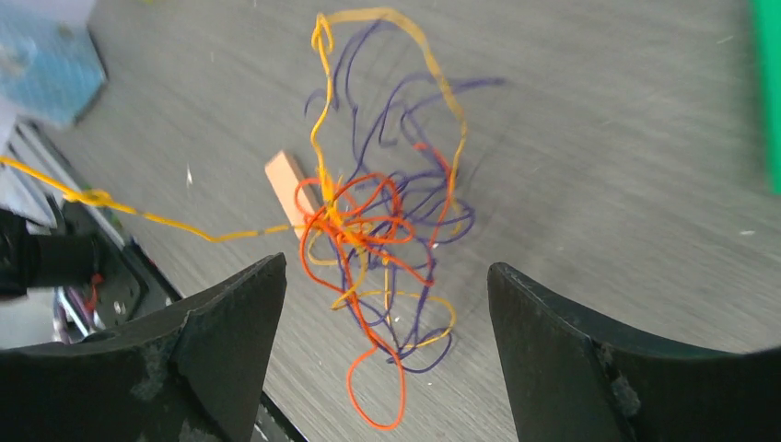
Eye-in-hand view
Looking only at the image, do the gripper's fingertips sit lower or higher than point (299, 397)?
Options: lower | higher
higher
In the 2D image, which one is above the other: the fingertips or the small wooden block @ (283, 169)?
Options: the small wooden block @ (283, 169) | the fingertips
the small wooden block @ (283, 169)
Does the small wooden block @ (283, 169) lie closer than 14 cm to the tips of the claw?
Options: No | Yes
No
